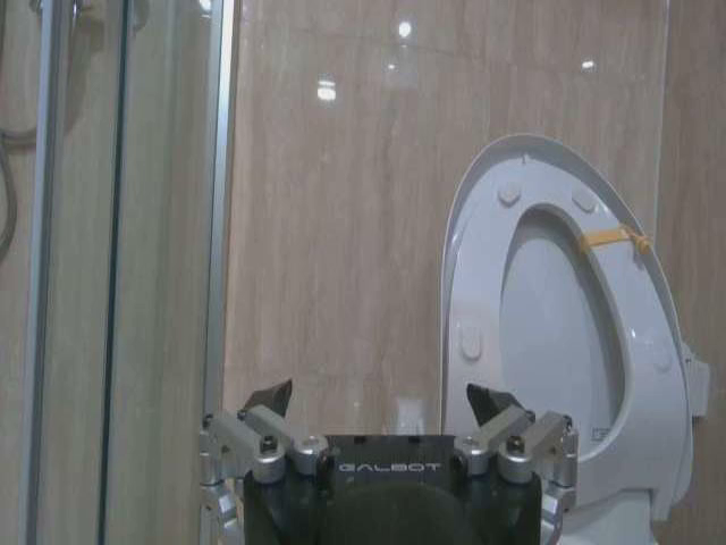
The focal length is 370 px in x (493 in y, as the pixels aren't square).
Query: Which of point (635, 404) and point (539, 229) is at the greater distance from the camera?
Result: Point (539, 229)
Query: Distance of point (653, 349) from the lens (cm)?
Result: 52.9 cm
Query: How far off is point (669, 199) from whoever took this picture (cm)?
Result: 92.3 cm
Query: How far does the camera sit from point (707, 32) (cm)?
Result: 85.4 cm
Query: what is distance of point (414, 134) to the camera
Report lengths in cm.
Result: 86.2 cm
